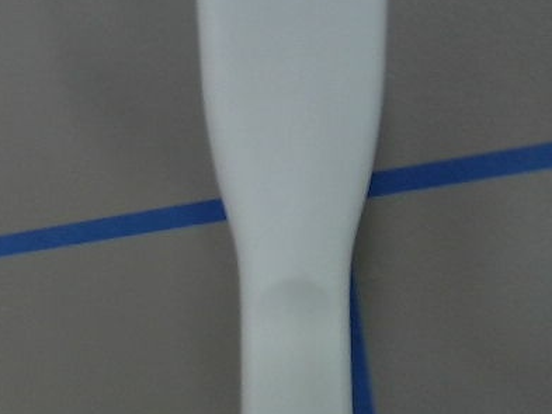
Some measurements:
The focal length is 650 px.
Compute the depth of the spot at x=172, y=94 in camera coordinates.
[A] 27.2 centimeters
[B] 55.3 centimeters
[A] 27.2 centimeters
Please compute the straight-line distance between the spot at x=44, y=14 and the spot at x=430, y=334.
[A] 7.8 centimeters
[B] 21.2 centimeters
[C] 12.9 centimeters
[B] 21.2 centimeters
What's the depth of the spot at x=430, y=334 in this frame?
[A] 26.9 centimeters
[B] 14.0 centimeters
[A] 26.9 centimeters
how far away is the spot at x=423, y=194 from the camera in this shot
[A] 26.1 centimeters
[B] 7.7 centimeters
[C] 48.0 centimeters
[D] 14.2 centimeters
[A] 26.1 centimeters
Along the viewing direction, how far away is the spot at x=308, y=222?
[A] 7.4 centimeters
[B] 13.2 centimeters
[B] 13.2 centimeters
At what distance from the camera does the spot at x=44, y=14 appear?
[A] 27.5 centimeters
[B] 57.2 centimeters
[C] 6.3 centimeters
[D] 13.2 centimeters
[A] 27.5 centimeters
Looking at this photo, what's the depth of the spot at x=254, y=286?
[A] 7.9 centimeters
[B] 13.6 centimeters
[B] 13.6 centimeters
